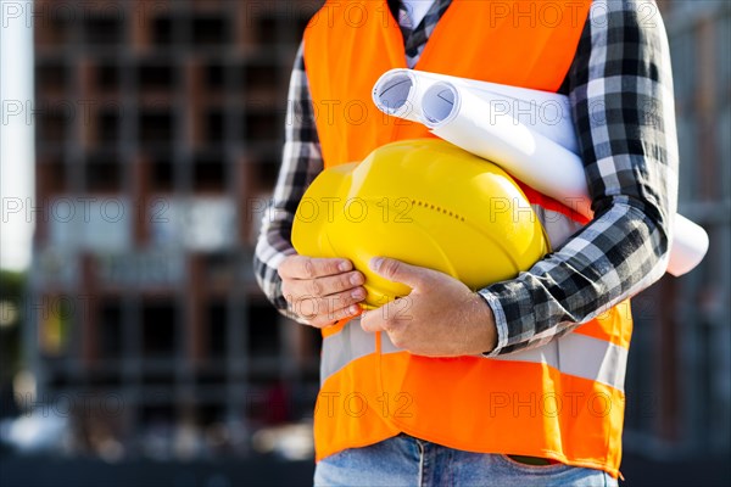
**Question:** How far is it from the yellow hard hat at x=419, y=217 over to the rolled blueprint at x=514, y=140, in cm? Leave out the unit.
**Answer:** 14.7

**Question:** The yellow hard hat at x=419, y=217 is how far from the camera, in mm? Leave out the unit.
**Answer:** 1702

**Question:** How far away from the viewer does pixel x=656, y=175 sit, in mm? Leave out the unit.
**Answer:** 1771

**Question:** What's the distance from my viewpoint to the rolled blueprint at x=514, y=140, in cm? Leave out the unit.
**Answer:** 175.0

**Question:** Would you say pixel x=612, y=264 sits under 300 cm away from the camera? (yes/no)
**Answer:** yes

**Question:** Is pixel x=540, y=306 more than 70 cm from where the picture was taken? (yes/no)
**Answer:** yes

